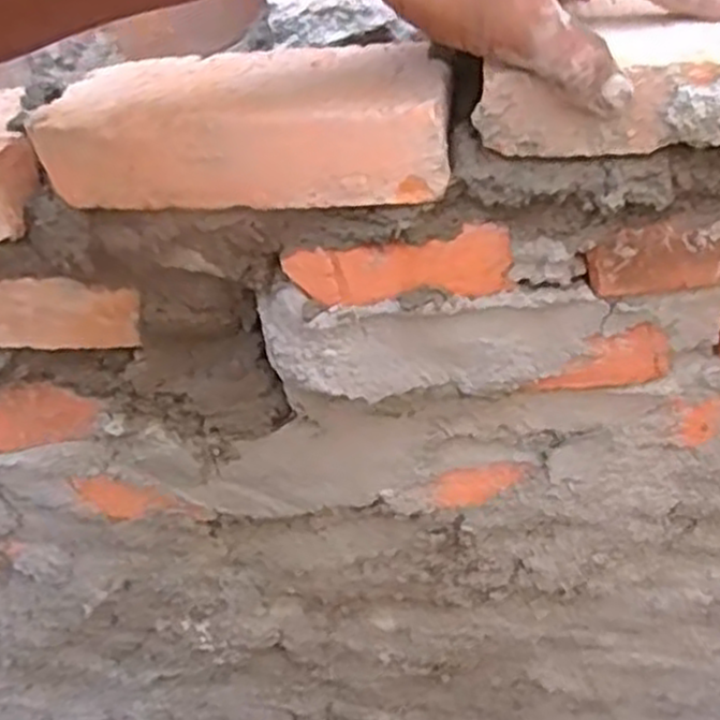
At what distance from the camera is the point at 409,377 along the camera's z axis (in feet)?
1.45

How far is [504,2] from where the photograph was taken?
0.32 metres

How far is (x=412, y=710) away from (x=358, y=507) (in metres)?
0.25

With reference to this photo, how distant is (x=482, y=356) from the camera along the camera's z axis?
0.43 metres

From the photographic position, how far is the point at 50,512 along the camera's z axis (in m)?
0.56

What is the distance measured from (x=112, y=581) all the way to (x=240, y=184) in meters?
0.32

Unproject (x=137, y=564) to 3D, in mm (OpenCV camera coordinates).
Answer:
(-148, 138, 572)

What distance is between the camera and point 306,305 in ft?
1.37

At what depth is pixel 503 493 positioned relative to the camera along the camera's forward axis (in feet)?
1.65

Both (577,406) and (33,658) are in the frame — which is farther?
(33,658)

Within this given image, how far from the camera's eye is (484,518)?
513 mm

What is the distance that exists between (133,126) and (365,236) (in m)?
0.11

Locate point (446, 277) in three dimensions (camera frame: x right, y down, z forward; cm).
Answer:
(4.3, -3.9, 41.0)

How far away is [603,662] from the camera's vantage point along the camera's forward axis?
609mm

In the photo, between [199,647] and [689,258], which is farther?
[199,647]

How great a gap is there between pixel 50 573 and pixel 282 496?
0.19 metres

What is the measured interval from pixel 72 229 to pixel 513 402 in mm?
239

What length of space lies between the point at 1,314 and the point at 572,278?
29.5 cm

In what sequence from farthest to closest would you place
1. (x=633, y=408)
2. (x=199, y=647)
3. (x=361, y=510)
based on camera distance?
(x=199, y=647) > (x=361, y=510) > (x=633, y=408)

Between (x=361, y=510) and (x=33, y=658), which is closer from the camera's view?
(x=361, y=510)

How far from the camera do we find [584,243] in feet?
1.25

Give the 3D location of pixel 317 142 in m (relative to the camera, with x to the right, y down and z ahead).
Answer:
(-0.017, -0.092, 0.371)

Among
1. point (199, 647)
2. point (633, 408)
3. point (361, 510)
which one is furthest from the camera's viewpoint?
point (199, 647)
